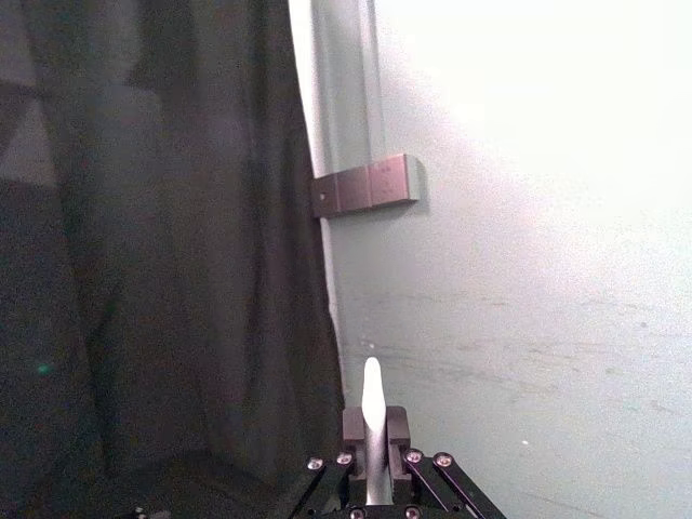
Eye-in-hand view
### How far is the spot at 577,26 from where the picture was taken in inches? Use a full sentence.
The distance between the lens and the spot at 577,26 is 24.3 inches.

### Looking at this photo, what's the depth of the spot at 107,117 in inches? Use a full sentence.
The spot at 107,117 sits 31.6 inches from the camera.

### How far does the camera sit from the spot at 425,278 in inches? Use a full sentence.
Seen from the camera, the spot at 425,278 lies at a depth of 32.9 inches.

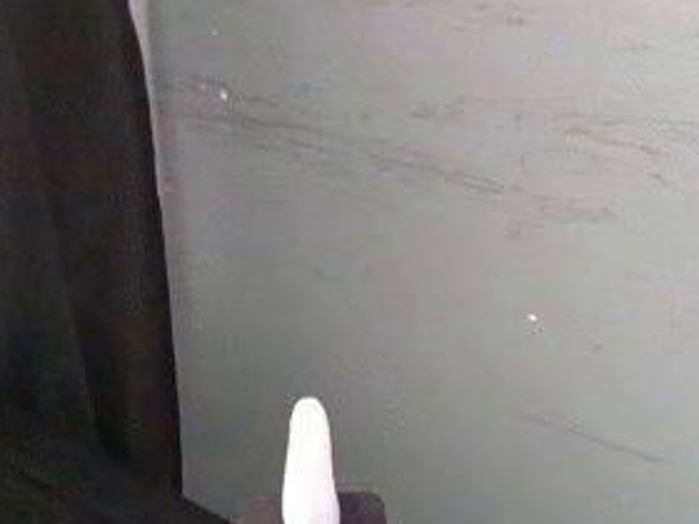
### How far is the spot at 313,487 from where the picture was taken in inches? Use a full sentence.
The distance between the lens and the spot at 313,487 is 6.1 inches.

### Looking at this photo, what's the depth of the spot at 520,3 in inches? Use a full sentence.
The spot at 520,3 sits 28.7 inches from the camera.

### How far does the camera sit from the spot at 463,355 in inches? Use a full sentence.
Seen from the camera, the spot at 463,355 lies at a depth of 34.4 inches.

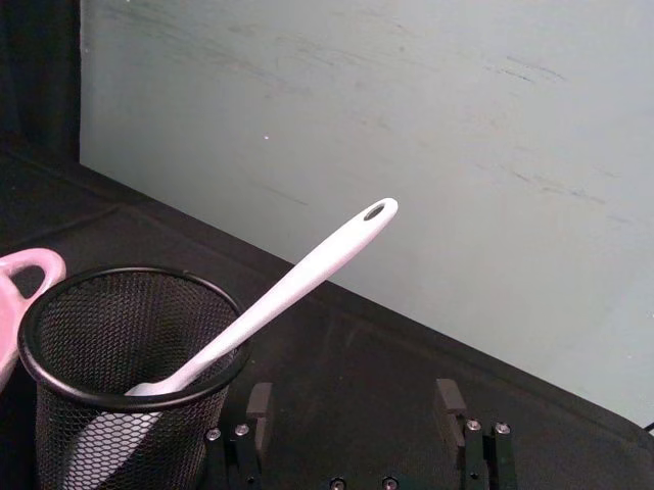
### How far is the spot at 401,296 from where the picture was taken in inches? Use a full sentence.
The distance between the lens and the spot at 401,296 is 30.5 inches.

### Looking at this photo, what's the depth of the spot at 223,379 in inches? Use a full sentence.
The spot at 223,379 sits 6.3 inches from the camera.

### How far does the camera sit from the spot at 521,166 in inches? Use a full sentence.
Seen from the camera, the spot at 521,166 lies at a depth of 24.7 inches.

